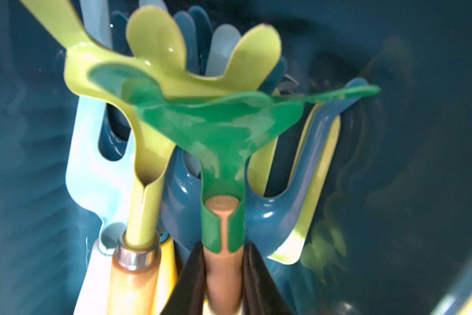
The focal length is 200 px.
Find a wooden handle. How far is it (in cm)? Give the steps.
Position in the image: (223, 263)
Edge pixels: (204, 256), (243, 256)
Span in the image = 243 - 204 = 39 px
Real span: about 1.5 cm
Distance = focal length * real span / span in the image = 200 * 1.5 / 39 = 7.7 cm
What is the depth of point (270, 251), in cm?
9.9
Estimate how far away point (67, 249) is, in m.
0.144
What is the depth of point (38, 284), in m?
0.134
